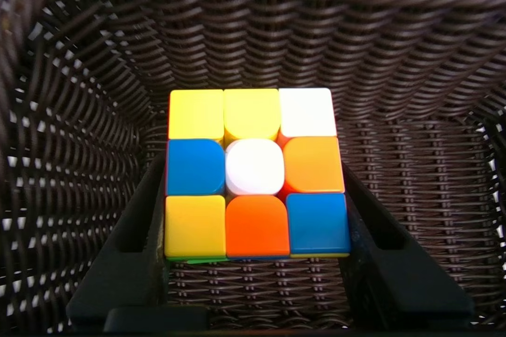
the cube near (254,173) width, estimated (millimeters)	19
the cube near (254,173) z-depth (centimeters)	9.8
